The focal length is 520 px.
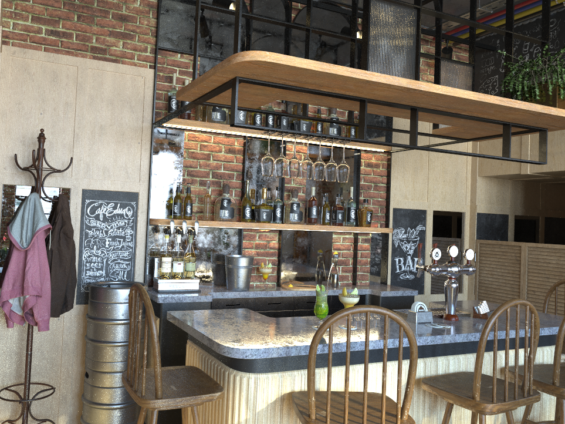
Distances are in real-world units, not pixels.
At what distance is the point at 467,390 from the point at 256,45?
2801 millimetres

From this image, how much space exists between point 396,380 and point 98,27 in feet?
9.42

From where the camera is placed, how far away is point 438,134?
12.1 ft

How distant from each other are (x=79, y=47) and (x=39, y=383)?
2.19 m

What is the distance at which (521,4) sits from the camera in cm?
412

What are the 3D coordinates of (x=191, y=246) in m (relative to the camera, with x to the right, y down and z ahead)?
(-0.63, 0.24, 3.58)

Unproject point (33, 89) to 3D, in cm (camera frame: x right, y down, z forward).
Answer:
(-161, -79, 320)

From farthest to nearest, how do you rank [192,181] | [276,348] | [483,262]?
[483,262] → [192,181] → [276,348]

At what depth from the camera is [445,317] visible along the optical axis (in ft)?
9.84

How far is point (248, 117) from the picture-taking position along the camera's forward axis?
3.84 meters

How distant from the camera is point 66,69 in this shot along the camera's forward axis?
329cm

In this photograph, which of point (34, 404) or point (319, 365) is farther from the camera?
point (34, 404)

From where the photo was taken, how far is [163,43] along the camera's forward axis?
3622 millimetres

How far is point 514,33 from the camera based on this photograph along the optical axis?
127 inches

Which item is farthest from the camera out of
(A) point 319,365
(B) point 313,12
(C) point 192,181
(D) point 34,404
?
(B) point 313,12

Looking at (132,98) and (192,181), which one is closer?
(132,98)

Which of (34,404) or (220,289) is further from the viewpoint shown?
(220,289)

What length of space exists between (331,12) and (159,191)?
2.11 metres

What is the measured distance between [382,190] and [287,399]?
8.78ft

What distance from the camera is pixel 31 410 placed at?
3210 mm

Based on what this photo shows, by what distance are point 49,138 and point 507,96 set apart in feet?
9.43

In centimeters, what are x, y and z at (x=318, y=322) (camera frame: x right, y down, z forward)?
(18, 57, 271)

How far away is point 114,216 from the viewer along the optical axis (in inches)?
136
